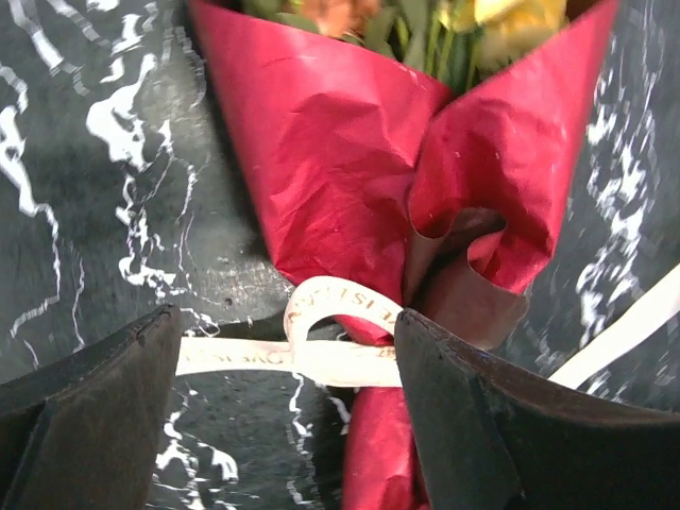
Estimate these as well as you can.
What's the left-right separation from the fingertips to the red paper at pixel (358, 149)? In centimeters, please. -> Right: 3.3 centimeters
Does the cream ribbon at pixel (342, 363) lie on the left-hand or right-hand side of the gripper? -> Right
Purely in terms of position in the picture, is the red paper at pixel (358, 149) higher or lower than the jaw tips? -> Higher
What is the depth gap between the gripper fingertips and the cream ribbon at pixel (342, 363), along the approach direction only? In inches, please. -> 1.4 inches
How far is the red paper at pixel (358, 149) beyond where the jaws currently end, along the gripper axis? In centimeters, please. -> 9.3 centimeters
